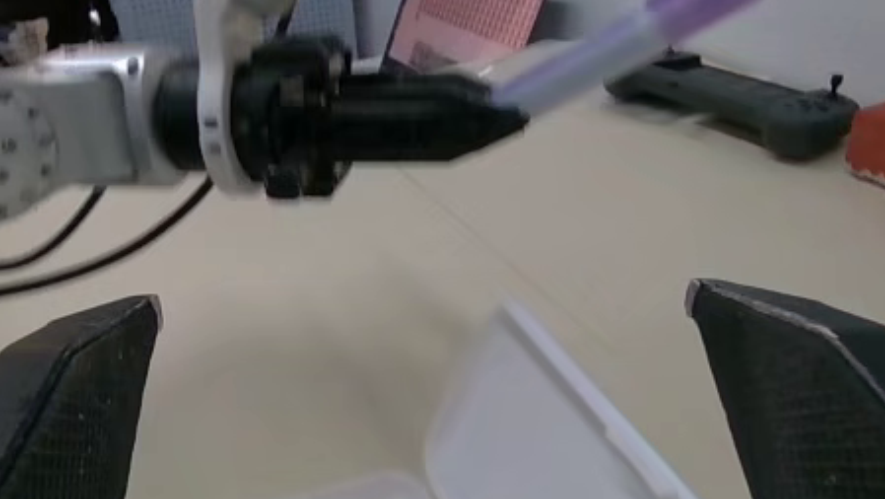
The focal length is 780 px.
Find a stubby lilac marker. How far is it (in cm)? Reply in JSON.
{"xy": [671, 20], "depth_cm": 25.5}
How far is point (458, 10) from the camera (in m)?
1.13
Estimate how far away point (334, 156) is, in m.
0.29
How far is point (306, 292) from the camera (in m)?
0.48
